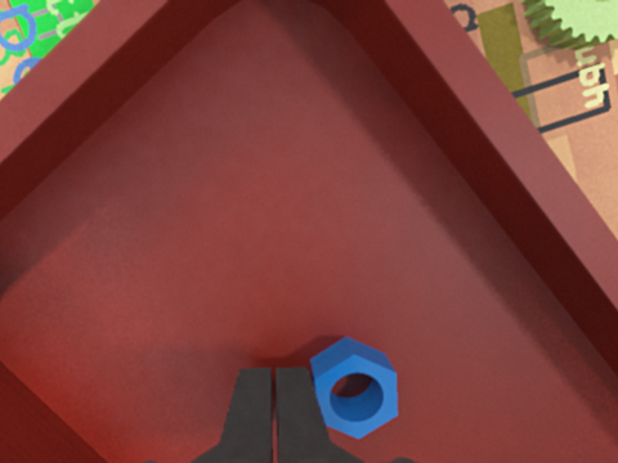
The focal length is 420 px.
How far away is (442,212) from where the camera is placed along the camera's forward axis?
107 mm

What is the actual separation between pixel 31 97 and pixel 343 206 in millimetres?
68

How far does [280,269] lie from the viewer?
0.105m

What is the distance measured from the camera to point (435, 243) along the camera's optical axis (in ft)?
0.355

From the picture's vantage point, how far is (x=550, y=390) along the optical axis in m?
0.119

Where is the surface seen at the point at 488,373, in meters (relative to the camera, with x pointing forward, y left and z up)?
(0.116, -0.047, -0.037)

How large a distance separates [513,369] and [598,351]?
2.2cm

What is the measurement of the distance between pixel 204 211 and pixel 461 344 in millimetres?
74

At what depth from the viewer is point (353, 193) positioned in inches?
4.08

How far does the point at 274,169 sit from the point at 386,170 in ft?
0.088

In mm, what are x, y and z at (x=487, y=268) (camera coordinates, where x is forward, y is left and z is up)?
(111, -44, -9)

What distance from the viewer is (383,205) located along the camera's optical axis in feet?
0.344

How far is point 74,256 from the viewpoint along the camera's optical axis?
3.92 inches

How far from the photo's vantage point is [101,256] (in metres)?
0.100
